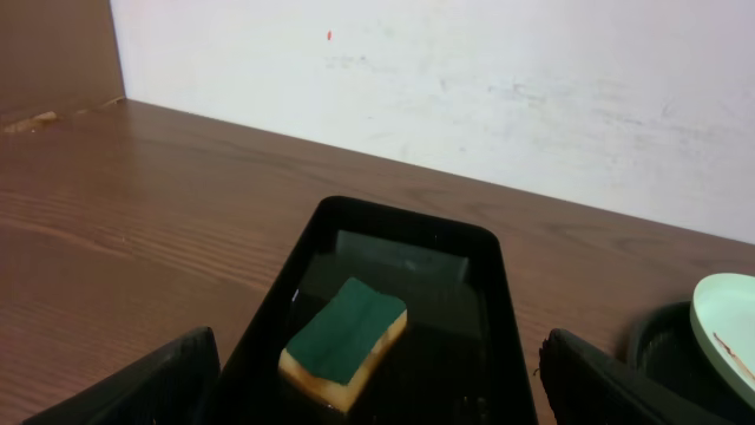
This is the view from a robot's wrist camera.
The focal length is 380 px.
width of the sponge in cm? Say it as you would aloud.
six centimetres

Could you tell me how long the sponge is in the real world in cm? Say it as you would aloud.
nine centimetres

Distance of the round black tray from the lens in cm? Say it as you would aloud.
thirty-three centimetres

